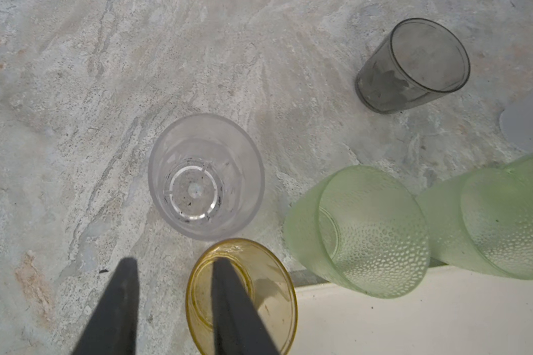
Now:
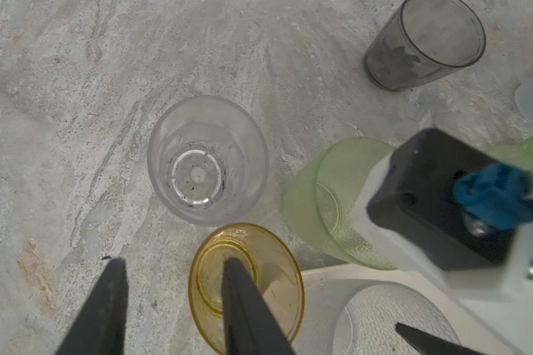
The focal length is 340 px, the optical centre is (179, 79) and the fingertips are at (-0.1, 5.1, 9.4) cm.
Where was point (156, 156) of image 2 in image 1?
[155, 171]
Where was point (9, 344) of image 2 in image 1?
out of view
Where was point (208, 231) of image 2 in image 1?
[205, 247]
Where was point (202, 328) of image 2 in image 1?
[198, 341]
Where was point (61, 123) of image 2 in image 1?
[62, 136]
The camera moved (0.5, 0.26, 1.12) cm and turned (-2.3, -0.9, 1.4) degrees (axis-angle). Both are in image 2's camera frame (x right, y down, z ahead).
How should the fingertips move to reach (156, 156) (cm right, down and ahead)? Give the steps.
In image 1: (155, 171)
Lens distortion: small
Corrected for the turn = (155, 171) rotated by (2.3, 0.9, -1.4) degrees = (163, 157)
Shift in x = 163 - 156 = 7 px, too small to triangulate
Depth ≈ 23.8 cm
Right of the camera ≈ -1.6 cm
Down from the camera ≈ 5.0 cm
From the fingertips = (right, down, depth) - fingertips = (-1.6, 5.0, 23.8) - (-0.1, 5.1, 9.4) = (-1.5, -0.1, 14.4) cm
Would closing now pinch that exact spot? no
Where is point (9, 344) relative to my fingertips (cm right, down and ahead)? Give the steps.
In image 1: out of view, so can't triangulate
Depth ≈ 26.3 cm
Right of the camera ≈ -13.1 cm
Down from the camera ≈ 19.2 cm
From the fingertips = (right, down, depth) - fingertips = (-13.1, 19.2, 26.3) - (-0.1, 5.1, 9.4) = (-13.0, 14.1, 16.9) cm
Would closing now pinch that exact spot? no
